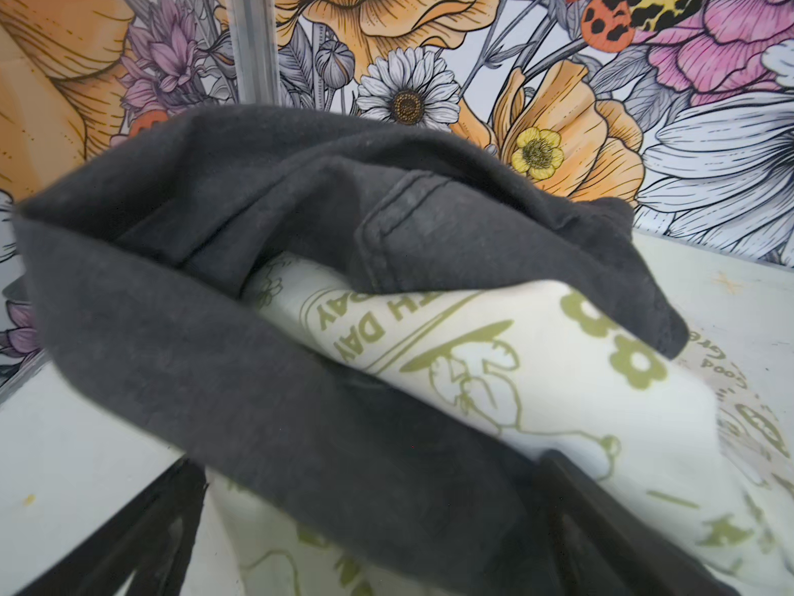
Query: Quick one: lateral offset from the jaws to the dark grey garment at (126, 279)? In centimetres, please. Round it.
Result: Maybe 6 cm left.
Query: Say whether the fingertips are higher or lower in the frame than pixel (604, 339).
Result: In the frame, the fingertips appear lower than pixel (604, 339).
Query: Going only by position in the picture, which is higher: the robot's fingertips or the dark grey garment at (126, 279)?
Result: In the picture, the dark grey garment at (126, 279) appears higher than the robot's fingertips.
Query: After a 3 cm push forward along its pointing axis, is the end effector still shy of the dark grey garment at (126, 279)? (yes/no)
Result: No.
